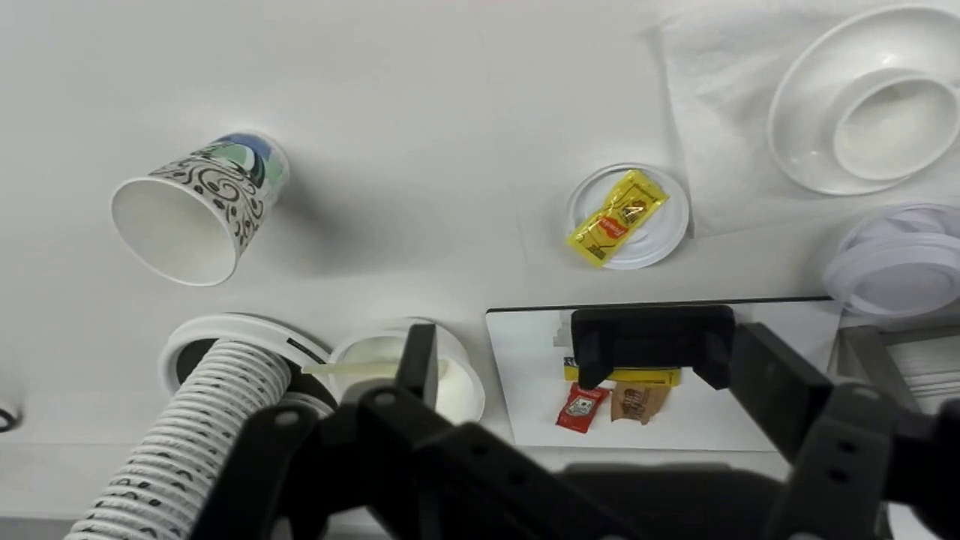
How far does the yellow packet at pixel <634, 199> lie from the point of view of this shot?
(a) 0.841 m (b) 0.106 m (c) 0.421 m (d) 0.211 m
=> (c) 0.421 m
What is the real-world size of the yellow packet at pixel <634, 199> at its longest?
(a) 0.113 m (b) 0.078 m (c) 0.053 m
=> (b) 0.078 m
